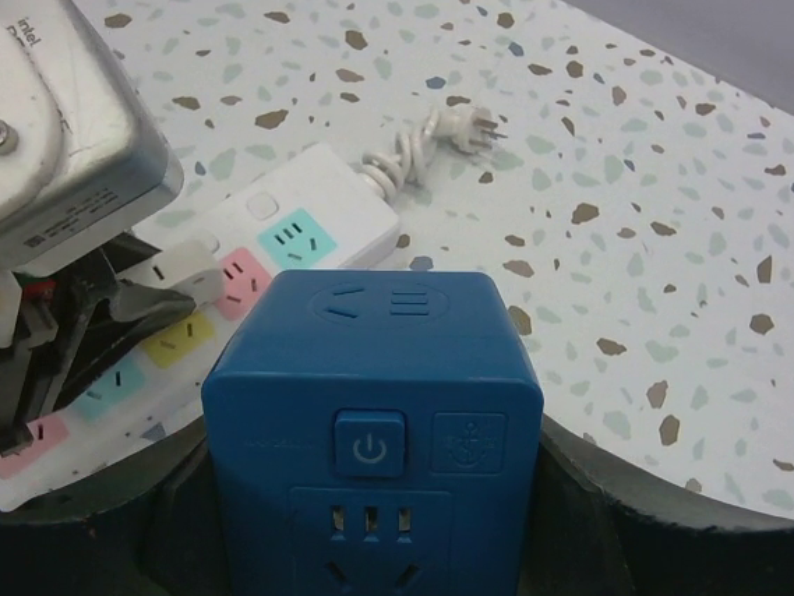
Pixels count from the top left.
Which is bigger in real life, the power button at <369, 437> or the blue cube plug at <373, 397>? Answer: blue cube plug
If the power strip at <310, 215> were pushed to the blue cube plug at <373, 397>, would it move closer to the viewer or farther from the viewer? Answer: closer
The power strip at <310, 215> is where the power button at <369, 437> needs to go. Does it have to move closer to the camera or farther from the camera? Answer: farther
